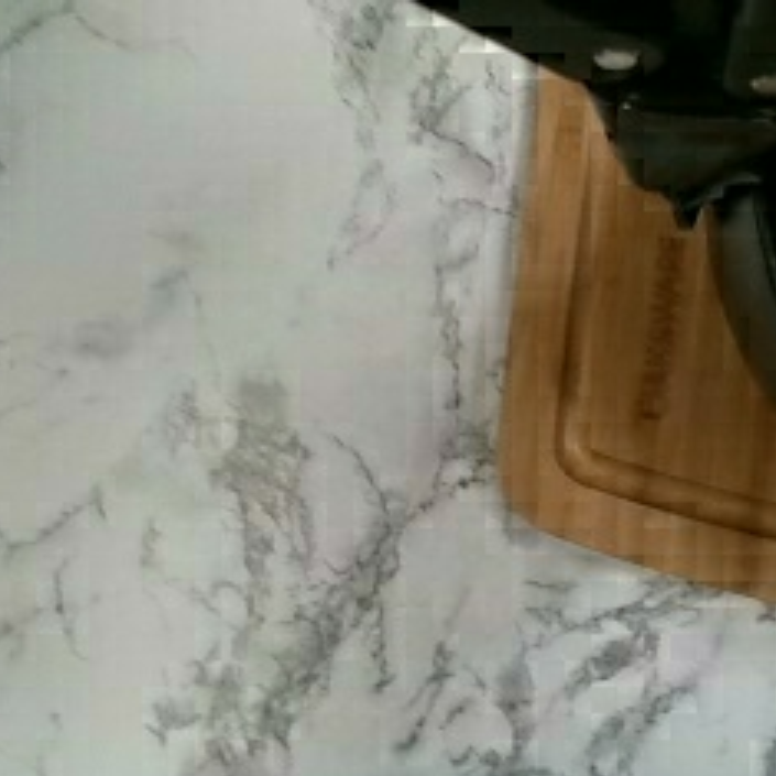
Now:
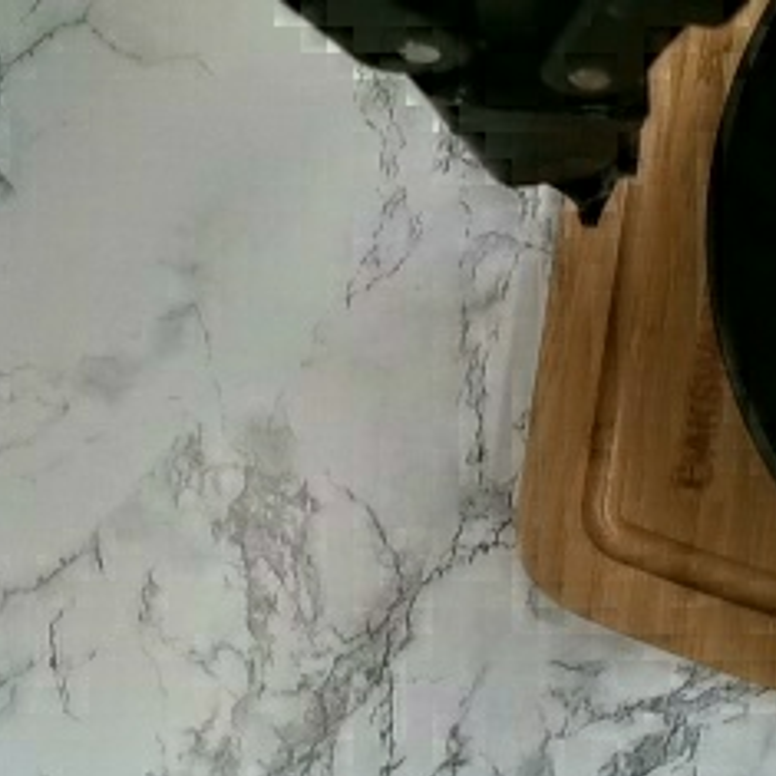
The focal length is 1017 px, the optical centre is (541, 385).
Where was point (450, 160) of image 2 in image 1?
[422, 133]
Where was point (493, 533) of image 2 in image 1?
[471, 470]
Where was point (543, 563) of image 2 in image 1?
[518, 490]
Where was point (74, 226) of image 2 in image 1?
[65, 202]
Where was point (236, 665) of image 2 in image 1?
[235, 600]
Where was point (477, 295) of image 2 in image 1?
[450, 256]
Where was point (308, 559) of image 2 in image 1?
[301, 502]
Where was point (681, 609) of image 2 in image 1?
[643, 525]
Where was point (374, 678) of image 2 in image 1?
[365, 605]
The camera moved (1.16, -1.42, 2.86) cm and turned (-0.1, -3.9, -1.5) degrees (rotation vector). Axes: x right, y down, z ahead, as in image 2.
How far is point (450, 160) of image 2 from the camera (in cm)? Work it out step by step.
In image 1: (422, 133)
Lens distortion: small
Without the rotation = (422, 133) rotated by (0.1, 3.9, 1.5) degrees = (498, 130)
Shift in x = 498 - 450 = 48 px
Pixels from centre = 498 - 541 = -43 px
Depth = (focal length * move right - pixels from centre * move ahead) / shift = (1017 * 1.16 - (-43) * 2.86) / 48 = (1179.72 - (-122.98)) / 48 = 1302.7 / 48 = 27.1 cm
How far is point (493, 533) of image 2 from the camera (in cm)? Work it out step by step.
In image 1: (471, 470)
Lens distortion: small
Without the rotation = (471, 470) rotated by (0.1, 3.9, 1.5) degrees = (538, 467)
Shift in y = 467 - 533 = -66 px
Pixels from centre = 467 - 385 = 82 px
Depth = (focal length * move down - pixels from centre * move ahead) / shift = (1017 * (-1.42) - 82 * 2.86) / (-66) = (-1444.14 - 234.52) / (-66) = -1678.66 / (-66) = 25.4 cm
